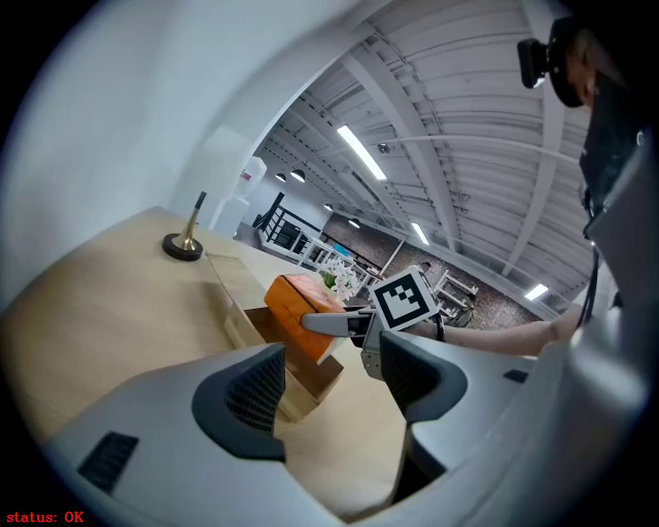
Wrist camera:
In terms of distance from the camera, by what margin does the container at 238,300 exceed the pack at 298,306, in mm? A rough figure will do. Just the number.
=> 44
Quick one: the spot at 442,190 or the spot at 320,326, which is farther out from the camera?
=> spot at 442,190
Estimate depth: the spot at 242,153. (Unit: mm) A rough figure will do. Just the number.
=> 338
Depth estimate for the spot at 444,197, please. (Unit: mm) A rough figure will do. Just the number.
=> 2350
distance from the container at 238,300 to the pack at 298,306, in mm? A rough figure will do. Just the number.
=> 140
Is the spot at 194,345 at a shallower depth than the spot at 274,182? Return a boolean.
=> true
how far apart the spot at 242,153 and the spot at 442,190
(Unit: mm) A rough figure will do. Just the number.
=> 3041
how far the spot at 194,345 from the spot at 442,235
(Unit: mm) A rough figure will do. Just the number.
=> 5071
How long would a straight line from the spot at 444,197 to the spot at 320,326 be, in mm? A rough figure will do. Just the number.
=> 3253
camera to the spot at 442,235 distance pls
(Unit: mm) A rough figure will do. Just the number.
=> 3844
